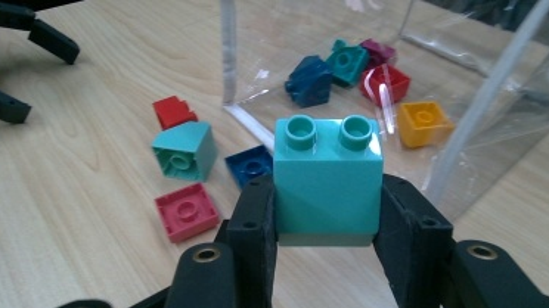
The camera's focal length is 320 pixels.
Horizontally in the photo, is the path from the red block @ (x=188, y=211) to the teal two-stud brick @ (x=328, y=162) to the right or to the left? right
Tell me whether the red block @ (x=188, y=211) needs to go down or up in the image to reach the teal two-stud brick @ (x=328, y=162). up
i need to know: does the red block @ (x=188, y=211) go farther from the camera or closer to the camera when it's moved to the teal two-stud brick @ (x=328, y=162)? closer
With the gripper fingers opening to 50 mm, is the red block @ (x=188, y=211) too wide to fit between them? nope
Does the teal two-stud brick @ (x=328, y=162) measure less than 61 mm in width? yep
